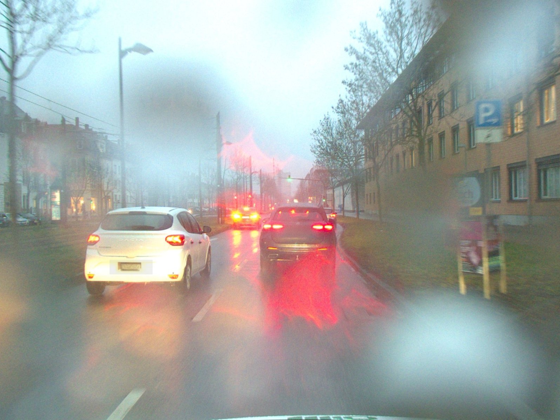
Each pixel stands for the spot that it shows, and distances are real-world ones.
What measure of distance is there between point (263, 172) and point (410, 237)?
39.9 ft

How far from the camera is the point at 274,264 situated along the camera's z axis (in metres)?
13.0

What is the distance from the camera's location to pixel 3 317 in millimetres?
8320

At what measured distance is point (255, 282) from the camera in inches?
501

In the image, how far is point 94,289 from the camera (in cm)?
892

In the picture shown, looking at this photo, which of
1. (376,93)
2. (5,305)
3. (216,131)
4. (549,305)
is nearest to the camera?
(549,305)

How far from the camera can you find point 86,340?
885 cm

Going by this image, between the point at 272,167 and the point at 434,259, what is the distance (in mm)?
4919

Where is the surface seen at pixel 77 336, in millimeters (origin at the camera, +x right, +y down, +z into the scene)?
(-3088, 1843, 8796)

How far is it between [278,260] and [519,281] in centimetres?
516

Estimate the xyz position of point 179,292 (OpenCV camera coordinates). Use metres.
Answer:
(-1.59, 1.25, 9.02)

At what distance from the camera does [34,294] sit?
9.53 metres

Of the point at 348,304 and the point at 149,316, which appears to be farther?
the point at 348,304

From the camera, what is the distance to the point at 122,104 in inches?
705

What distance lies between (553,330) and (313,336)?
6592 millimetres

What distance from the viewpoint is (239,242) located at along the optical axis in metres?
12.8

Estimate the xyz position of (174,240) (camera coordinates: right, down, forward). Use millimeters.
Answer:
(-1675, 468, 9094)

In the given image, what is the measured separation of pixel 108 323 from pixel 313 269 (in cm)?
527

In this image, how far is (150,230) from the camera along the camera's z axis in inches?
356

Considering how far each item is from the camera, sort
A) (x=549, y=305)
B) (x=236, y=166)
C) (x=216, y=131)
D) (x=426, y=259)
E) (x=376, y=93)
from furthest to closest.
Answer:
(x=236, y=166)
(x=216, y=131)
(x=376, y=93)
(x=426, y=259)
(x=549, y=305)

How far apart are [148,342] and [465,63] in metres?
6.42

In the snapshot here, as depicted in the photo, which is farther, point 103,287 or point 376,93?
point 376,93

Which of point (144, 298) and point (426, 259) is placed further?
point (426, 259)
